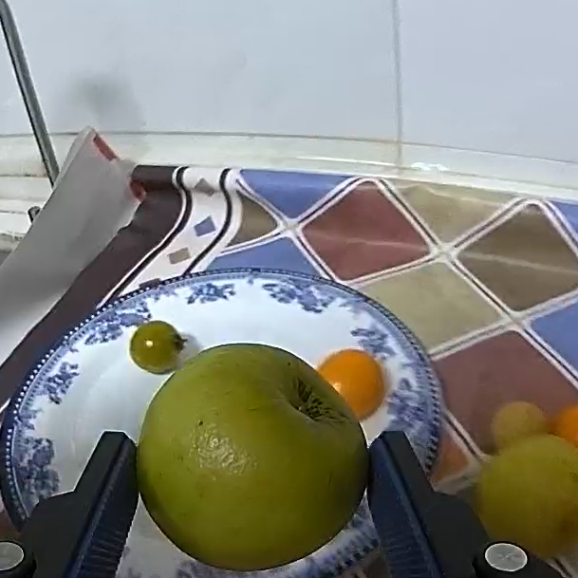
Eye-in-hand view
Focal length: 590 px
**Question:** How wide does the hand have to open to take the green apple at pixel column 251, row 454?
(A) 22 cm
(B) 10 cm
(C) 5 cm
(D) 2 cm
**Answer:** C

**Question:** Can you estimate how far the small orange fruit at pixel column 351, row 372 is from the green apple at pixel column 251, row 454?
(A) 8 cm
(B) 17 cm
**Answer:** B

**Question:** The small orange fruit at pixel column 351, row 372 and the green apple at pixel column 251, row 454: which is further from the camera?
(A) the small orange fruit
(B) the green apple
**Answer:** A

